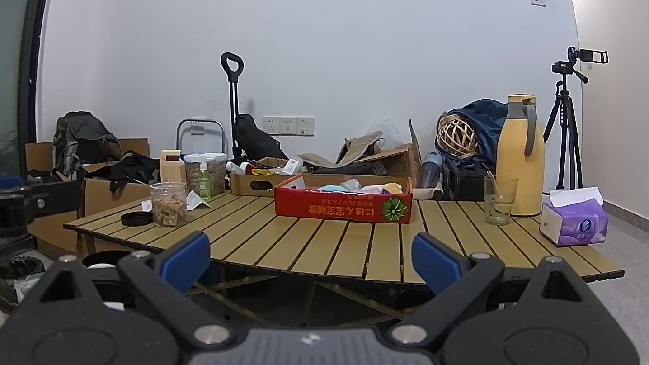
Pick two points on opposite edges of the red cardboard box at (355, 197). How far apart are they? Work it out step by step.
Physical size: about 32.1 cm
Endpoints: (274, 195), (411, 200)
Size in the image = sqrt((411 - 274)^2 + (200 - 195)^2) = 137 px
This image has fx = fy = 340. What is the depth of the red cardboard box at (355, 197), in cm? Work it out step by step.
Depth = focal length * physical size / size in the image = 340 * 32.1 / 137 = 79.7 cm
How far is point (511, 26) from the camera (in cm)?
133.7
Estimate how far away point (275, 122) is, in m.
1.64
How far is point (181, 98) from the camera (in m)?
1.73
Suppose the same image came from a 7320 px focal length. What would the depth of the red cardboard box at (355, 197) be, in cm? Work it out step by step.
Depth = focal length * physical size / size in the image = 7320 * 32.1 / 137 = 1715.1 cm
